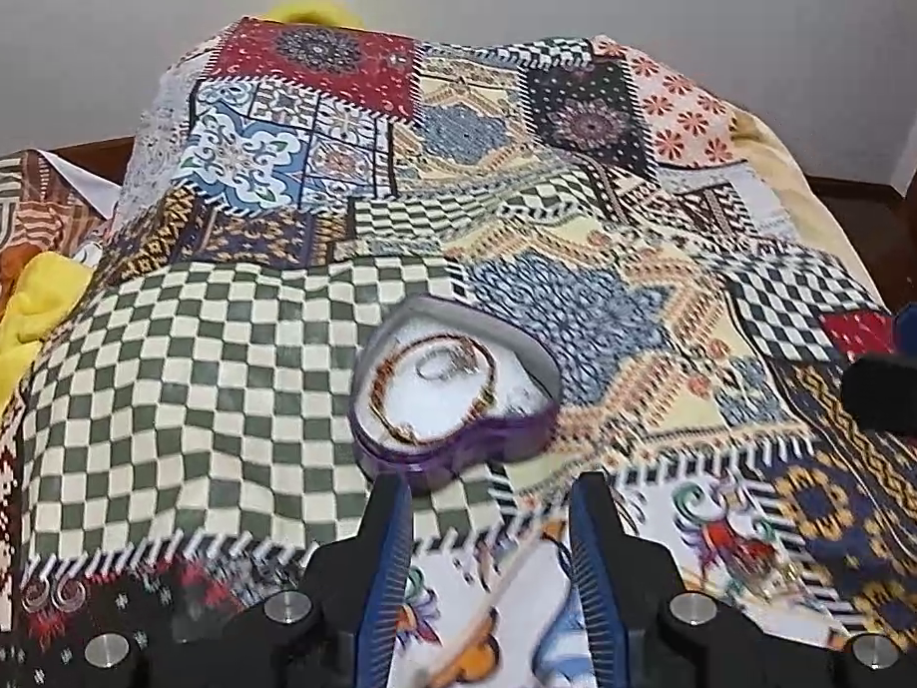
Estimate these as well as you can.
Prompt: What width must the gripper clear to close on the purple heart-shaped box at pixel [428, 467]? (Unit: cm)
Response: 9.9

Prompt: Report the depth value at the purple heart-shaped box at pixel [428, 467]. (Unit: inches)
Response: 10.5

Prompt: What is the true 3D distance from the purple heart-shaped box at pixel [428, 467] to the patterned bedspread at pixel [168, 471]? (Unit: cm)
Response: 12.1

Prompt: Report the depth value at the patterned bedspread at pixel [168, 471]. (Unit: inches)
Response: 9.8

